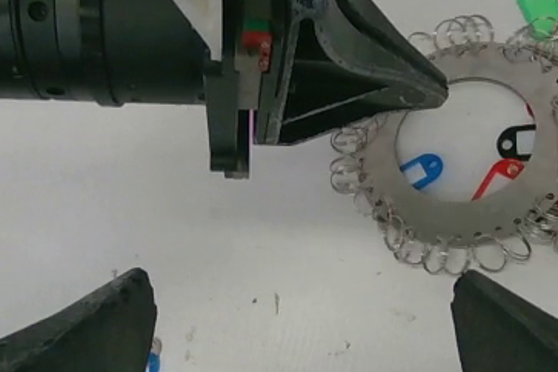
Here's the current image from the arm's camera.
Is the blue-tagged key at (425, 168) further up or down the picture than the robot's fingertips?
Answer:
up
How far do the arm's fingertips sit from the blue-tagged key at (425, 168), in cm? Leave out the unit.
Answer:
24.5
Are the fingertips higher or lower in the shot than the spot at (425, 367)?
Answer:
higher
